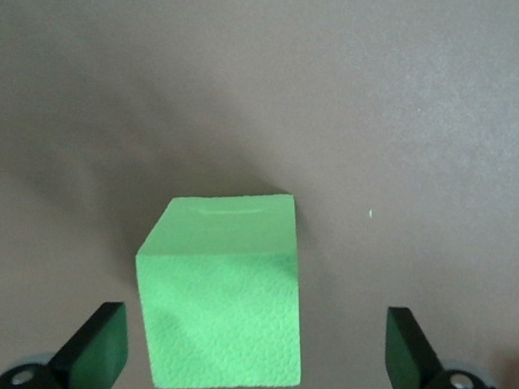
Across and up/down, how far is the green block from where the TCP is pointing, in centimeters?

left 1.4 centimetres and up 2.8 centimetres

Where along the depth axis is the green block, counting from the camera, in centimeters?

15.7 centimetres

